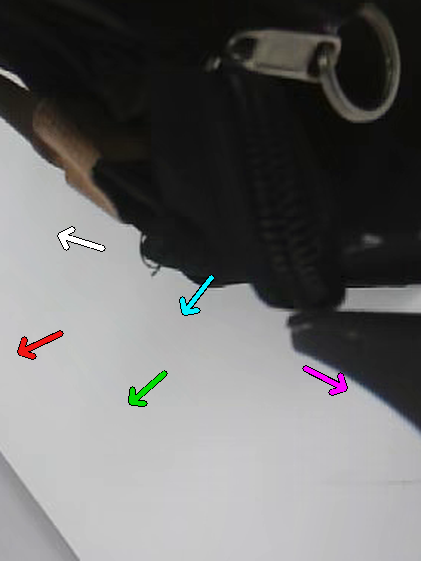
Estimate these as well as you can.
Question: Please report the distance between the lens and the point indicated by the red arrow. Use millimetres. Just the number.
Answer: 487

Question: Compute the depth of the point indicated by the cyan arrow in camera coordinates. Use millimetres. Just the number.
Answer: 404

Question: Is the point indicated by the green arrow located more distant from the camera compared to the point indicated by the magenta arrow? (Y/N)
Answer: Y

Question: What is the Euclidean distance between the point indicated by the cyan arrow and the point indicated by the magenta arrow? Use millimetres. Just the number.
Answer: 100

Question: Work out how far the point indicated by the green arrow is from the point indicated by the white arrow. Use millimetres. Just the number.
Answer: 113

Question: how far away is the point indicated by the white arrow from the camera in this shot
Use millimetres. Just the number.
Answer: 448

